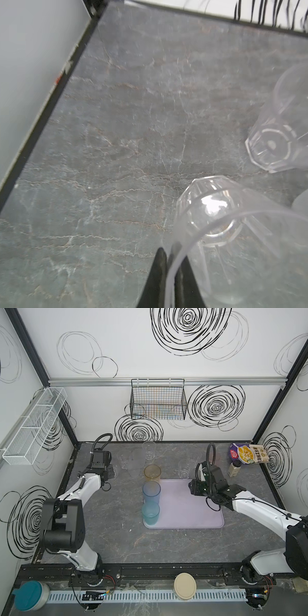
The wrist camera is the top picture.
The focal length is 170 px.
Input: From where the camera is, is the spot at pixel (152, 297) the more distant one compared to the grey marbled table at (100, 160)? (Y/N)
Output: N
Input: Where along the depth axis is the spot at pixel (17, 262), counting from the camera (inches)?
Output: 8.6in
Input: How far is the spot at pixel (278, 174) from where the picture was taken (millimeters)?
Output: 198mm
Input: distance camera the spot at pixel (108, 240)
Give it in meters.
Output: 0.208m
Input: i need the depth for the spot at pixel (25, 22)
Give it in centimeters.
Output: 27.8cm
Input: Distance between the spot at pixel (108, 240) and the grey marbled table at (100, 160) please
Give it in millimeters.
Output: 94mm
